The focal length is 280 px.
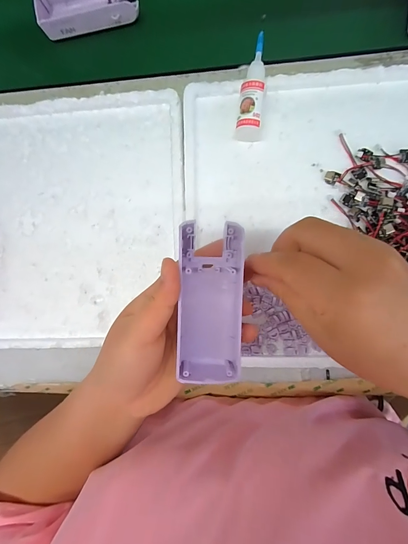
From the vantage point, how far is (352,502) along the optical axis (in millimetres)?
151

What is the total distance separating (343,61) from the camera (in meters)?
0.289

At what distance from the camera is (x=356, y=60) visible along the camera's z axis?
28.7 cm

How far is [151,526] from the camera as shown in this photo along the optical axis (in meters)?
0.160

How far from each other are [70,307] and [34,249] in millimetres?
75

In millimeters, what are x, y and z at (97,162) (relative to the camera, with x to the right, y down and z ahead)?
(-110, -112, 294)

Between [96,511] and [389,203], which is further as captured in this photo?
[389,203]

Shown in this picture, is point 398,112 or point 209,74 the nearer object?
point 398,112

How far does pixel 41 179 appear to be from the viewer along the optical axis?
0.988 feet

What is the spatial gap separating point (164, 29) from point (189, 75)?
0.072 m

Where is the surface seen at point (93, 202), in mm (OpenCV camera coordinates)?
(-114, -72, 296)

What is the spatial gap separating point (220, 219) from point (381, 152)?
0.520 ft

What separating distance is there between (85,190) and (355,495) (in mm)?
326

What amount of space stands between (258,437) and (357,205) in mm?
215

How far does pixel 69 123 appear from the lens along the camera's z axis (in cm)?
29.9

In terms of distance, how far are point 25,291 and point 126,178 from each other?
0.527 feet

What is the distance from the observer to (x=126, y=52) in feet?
1.093

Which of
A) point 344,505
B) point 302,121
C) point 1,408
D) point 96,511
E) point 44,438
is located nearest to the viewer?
point 344,505

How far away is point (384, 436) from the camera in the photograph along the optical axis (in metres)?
0.200

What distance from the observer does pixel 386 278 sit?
0.136m

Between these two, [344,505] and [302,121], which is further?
[302,121]

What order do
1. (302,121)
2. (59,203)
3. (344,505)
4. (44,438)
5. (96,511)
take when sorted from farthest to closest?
(59,203) → (302,121) → (44,438) → (96,511) → (344,505)

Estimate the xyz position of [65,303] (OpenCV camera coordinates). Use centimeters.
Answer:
(-14.4, 3.3, 29.5)
